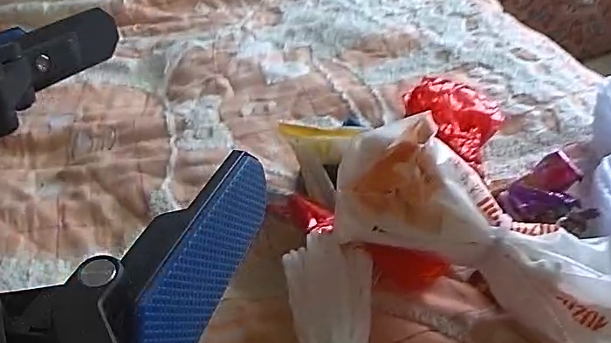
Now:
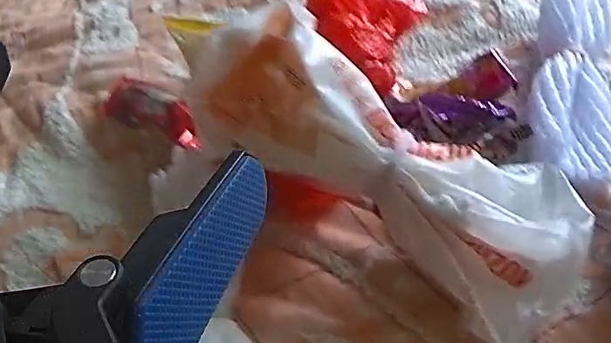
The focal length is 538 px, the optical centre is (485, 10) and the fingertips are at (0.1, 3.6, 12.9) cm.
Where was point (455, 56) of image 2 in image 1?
[523, 157]
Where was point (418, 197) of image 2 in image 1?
[521, 263]
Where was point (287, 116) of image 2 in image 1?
[420, 203]
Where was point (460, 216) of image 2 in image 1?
[554, 275]
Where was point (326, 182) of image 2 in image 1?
[446, 255]
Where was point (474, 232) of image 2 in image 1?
[564, 288]
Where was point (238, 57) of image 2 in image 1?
[378, 158]
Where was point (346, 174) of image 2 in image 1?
[463, 247]
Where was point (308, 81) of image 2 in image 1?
[437, 176]
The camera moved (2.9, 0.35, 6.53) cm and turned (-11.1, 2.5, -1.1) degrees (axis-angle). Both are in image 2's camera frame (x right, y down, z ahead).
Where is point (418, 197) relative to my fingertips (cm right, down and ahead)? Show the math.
Same point in image 1: (521, 263)
Lens distortion: too large to triangulate
Depth by eye: about 18.9 cm
Right of the camera: about -2.5 cm
Down from the camera: about 6.9 cm
From the fingertips = (right, down, depth) - fingertips = (-2.5, 6.9, 18.9) - (0.1, 3.6, 12.9) = (-2.6, 3.3, 6.0) cm
Is that point where the fingertips would close? no
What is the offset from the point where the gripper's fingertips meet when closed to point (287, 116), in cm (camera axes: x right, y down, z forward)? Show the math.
Same point in image 1: (420, 203)
Lens distortion: too large to triangulate
Depth by eye: about 18.1 cm
Right of the camera: about -7.1 cm
Down from the camera: about 3.8 cm
From the fingertips = (right, down, depth) - fingertips = (-7.1, 3.8, 18.1) - (0.1, 3.6, 12.9) = (-7.2, 0.2, 5.2) cm
Is that point where the fingertips would close? no
